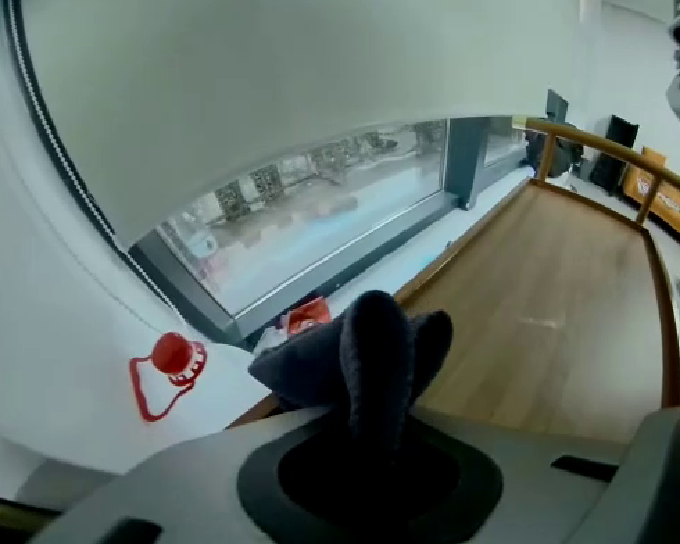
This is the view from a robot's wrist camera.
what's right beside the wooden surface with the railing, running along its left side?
a white ledge under the window

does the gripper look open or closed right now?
looks closed or nearly closed

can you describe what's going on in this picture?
it's a wide, distorted view of a room from a gripper camera, with dark padded fingers at the bottom center. a wooden surface with a railing sits to the right, next to a window with a pale blind partly pulled down. there's a red cap with a loop handle on the left, and some dark and wooden items in the far background.

Please tell me the depth of the point at pixel 369,346 as seen from the camera. (Unit: cm) Just the number.
7.2

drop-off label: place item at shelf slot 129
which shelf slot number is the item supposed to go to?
it should go to shelf slot 129.

